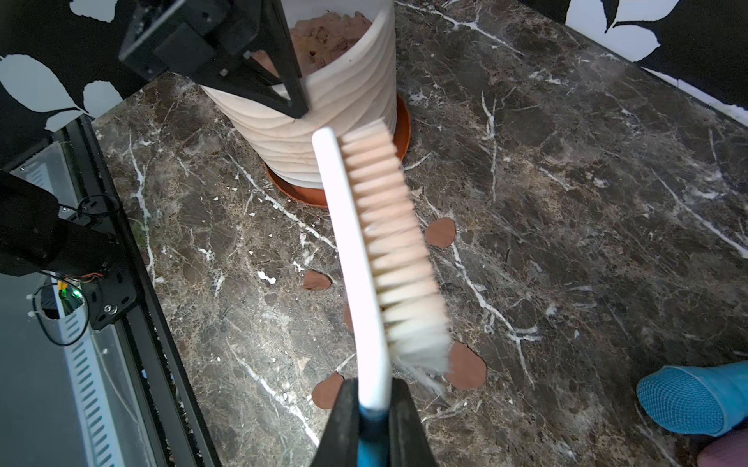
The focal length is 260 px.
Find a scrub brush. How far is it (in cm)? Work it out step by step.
Location: (357, 201)
Endpoints: (347, 297), (437, 284)
Span in pixels = √((437 - 347)² + (297 - 284)²) = 91 px
Real span ≈ 3.0 cm
Distance = focal length × real span / span in pixels = 260 × 3.0 / 91 = 8.6 cm
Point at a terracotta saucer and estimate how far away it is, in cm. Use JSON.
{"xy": [310, 197], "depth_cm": 35.5}
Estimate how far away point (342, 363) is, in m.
0.300
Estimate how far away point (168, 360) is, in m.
0.330
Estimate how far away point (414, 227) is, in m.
0.093
